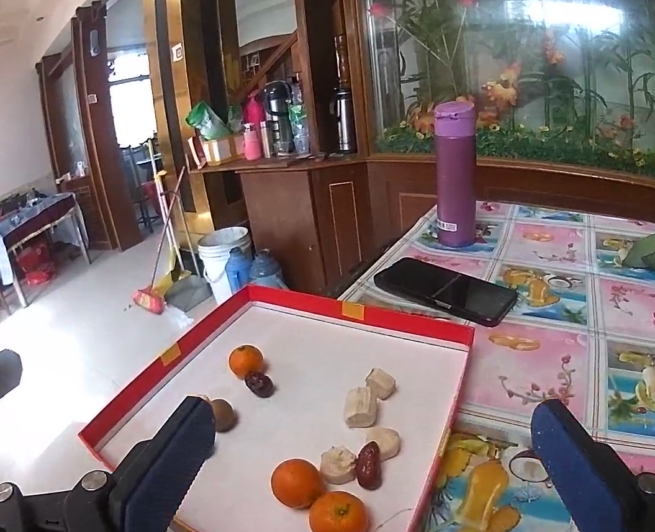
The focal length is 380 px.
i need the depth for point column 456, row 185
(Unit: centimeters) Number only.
52.9

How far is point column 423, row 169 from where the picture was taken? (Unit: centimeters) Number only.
139.8

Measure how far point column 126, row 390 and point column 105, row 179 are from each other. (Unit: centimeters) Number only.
351.9

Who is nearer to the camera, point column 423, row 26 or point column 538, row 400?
point column 538, row 400

